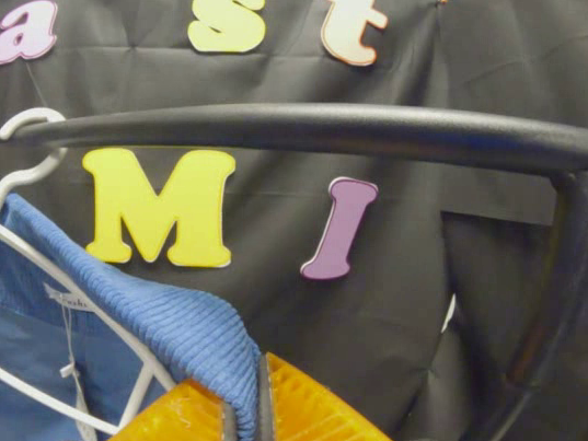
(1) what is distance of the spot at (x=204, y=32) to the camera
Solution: 723 mm
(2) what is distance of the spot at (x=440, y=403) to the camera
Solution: 782 mm
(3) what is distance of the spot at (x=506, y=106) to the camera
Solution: 686 mm
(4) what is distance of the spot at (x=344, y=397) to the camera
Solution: 888 mm
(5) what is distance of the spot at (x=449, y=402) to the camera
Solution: 755 mm
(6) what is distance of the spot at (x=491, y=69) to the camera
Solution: 721 mm
